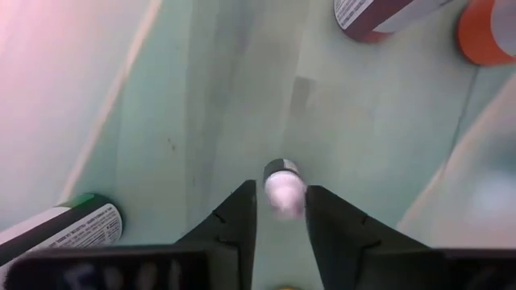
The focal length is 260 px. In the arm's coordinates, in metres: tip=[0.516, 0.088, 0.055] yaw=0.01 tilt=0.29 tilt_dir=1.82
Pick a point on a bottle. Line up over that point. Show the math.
Bottle: pixel (283, 187)
Where the gripper would land: (284, 193)
Gap right in the image ~ 0.000 m
Gap up in the image ~ 0.004 m
Image right, in the arm's axes = (cos(yaw), sin(yaw)) = (cos(0.01), sin(0.01)) = (1.000, 0.010)
Image up, in the arm's axes = (-sin(yaw), cos(yaw)) = (-0.010, 1.000)
Move = gap right * image right + gap up * image up = 0.000 * (1.000, 0.010) + 0.004 * (-0.010, 1.000) = (0.000, 0.004) m
New position = tip + move = (0.516, 0.088) + (0.000, 0.004) = (0.516, 0.092) m
Length of the move = sqrt(0.000**2 + 0.004**2) = 0.004 m
Lined up to begin with (within 0.02 m)? 0.004 < 0.02, so yes
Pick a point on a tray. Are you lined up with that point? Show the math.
Tray: pixel (242, 97)
Where the gripper would land: (284, 193)
Gap right in the image ~ -0.021 m
Gap up in the image ~ 0.043 m
Image right, in the arm's axes = (cos(yaw), sin(yaw)) = (cos(0.01), sin(0.01)) = (1.000, 0.010)
Image up, in the arm's axes = (-sin(yaw), cos(yaw)) = (-0.010, 1.000)
Move = gap right * image right + gap up * image up = -0.021 * (1.000, 0.010) + 0.043 * (-0.010, 1.000) = (-0.021, 0.043) m
New position = tip + move = (0.516, 0.088) + (-0.021, 0.043) = (0.495, 0.131) m
Length of the move = sqrt((-0.021)**2 + 0.043**2) = 0.048 m
Lined up (within 0.02 m)? 0.048 >= 0.02, so no
